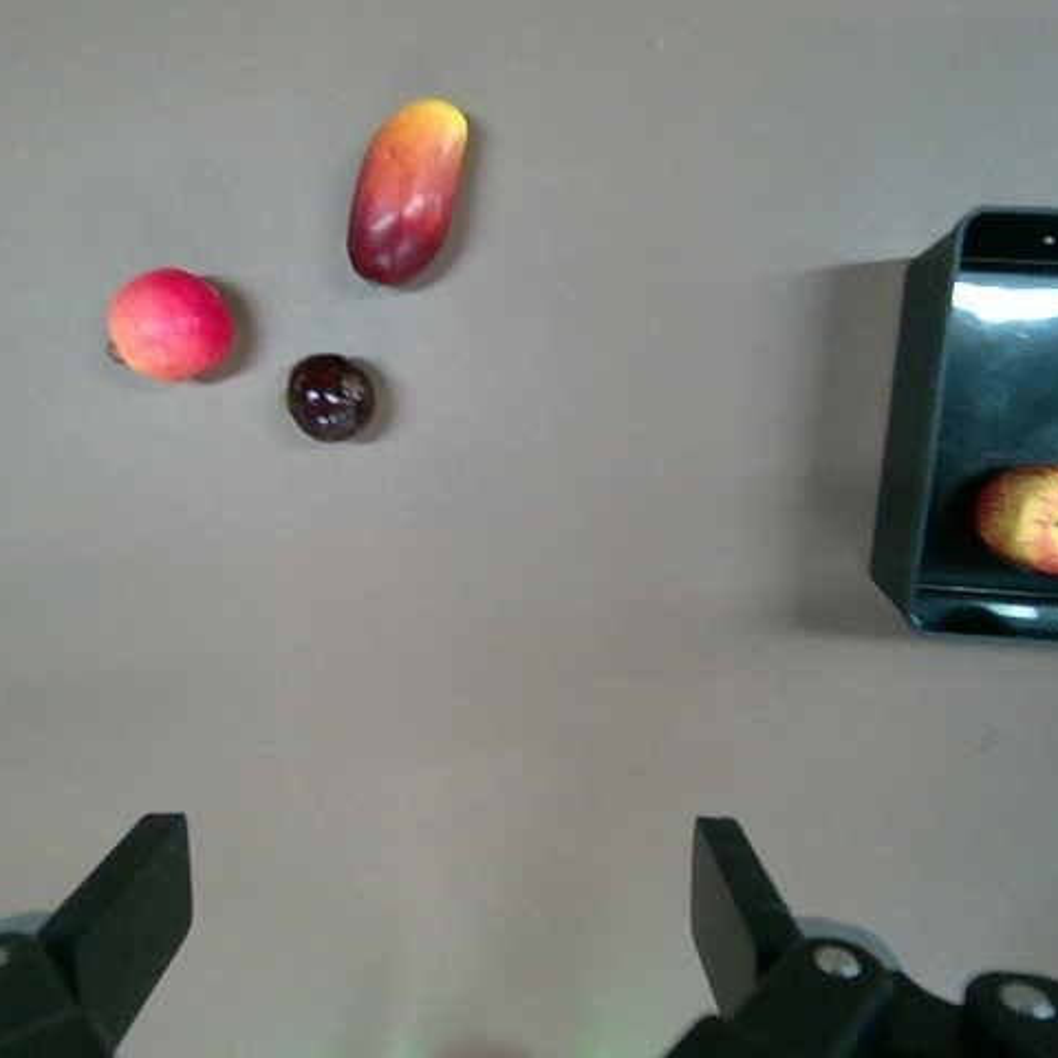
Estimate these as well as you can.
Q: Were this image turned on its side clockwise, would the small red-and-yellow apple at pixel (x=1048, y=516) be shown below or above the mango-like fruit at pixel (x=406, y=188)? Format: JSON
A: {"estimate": "below"}
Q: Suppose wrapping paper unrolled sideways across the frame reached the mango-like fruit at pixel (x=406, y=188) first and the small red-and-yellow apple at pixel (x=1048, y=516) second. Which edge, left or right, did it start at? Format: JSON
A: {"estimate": "left"}
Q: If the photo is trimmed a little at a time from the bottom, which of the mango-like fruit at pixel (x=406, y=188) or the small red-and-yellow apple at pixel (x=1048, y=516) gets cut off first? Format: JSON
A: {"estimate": "the small red-and-yellow apple"}
